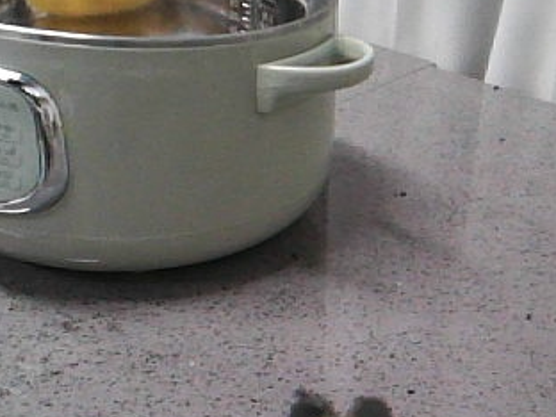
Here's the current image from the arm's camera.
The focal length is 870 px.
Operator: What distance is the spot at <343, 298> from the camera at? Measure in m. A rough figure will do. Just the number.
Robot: 0.46
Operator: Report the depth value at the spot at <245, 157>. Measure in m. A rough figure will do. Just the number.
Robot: 0.44
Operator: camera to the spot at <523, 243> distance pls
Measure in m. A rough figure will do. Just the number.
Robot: 0.53
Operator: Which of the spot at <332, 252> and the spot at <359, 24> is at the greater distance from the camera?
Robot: spot at <359, 24>
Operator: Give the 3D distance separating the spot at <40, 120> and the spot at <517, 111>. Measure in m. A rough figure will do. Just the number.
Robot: 0.45
